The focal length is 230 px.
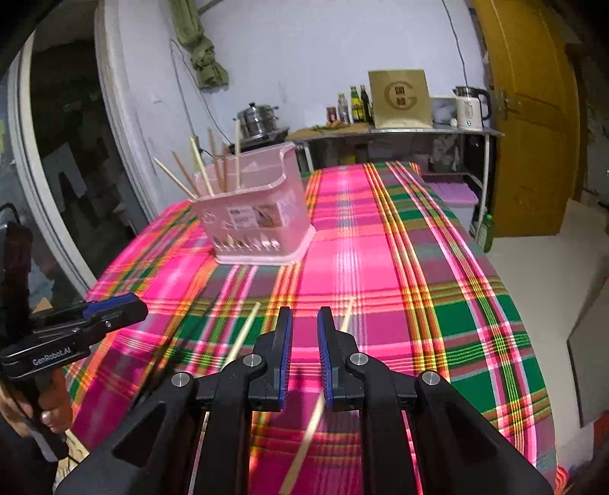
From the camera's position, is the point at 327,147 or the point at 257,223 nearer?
the point at 257,223

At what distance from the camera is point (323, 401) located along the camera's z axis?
0.157 m

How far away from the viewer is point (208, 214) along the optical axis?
0.299 meters

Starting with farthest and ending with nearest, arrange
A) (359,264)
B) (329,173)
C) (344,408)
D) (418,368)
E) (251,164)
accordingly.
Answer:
(329,173) > (251,164) > (359,264) > (418,368) > (344,408)

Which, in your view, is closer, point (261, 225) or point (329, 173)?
point (261, 225)

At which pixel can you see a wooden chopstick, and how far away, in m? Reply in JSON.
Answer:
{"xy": [316, 415], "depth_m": 0.148}

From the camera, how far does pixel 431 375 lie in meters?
0.063

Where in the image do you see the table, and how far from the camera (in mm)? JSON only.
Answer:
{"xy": [419, 267], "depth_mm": 245}

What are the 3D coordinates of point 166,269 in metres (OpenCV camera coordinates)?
(-0.247, 0.026, 0.374)

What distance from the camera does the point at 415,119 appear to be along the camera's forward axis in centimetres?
90.3

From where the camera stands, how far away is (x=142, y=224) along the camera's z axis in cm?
166.4

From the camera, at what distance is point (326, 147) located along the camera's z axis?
1.384 m

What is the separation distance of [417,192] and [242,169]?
0.314 m

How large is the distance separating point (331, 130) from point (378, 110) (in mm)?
267

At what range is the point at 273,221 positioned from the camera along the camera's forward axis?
0.900 feet

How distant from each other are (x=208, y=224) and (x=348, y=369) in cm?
29.4

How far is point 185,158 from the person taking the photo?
4.019 ft

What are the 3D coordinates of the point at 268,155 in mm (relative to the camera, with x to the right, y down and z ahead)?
(-51, -146, 317)

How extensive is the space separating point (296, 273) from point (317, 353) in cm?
11.5
